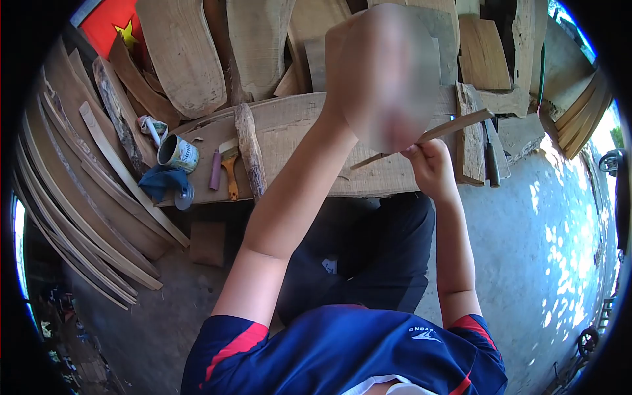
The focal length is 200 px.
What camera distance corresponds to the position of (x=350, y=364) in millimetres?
171

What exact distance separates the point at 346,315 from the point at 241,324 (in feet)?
0.54

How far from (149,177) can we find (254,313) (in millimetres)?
572

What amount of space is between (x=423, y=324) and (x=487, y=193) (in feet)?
2.75

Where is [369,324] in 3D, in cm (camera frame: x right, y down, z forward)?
(7.2, 17.5, 25.0)

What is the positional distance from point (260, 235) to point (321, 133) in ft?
0.49

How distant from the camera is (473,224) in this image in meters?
0.69

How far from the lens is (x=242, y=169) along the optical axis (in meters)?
0.54

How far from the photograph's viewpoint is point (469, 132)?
42.3cm

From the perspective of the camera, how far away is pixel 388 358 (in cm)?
17.9

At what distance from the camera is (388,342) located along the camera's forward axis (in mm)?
208

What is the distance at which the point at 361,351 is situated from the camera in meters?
0.20

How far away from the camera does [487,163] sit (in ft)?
1.44

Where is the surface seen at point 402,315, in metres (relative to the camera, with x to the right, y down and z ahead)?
(0.133, 0.181, 0.272)

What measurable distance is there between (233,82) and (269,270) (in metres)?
0.66

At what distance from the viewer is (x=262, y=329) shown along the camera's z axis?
7.60 inches

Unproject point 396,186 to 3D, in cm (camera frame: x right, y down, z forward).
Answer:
(19.0, -4.4, 47.4)
